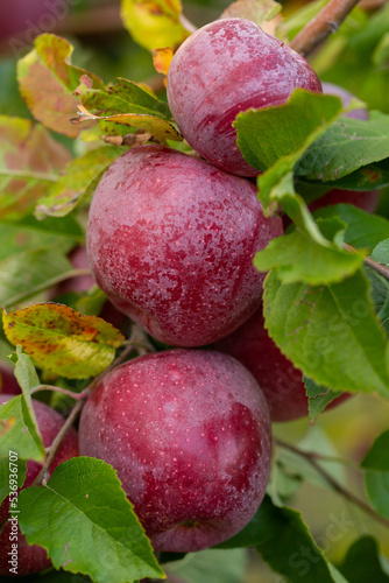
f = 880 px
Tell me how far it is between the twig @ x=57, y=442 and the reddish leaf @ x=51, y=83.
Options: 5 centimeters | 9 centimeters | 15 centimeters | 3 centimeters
15 centimeters
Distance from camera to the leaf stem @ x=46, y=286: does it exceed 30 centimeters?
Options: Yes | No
Yes
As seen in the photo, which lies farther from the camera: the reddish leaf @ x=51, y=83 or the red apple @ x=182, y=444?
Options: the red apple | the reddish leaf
the reddish leaf
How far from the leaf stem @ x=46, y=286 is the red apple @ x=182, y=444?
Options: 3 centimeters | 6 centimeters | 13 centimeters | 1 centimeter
13 centimeters
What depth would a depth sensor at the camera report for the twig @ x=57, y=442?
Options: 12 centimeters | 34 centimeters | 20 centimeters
34 centimeters
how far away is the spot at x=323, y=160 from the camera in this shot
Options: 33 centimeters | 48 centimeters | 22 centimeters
33 centimeters
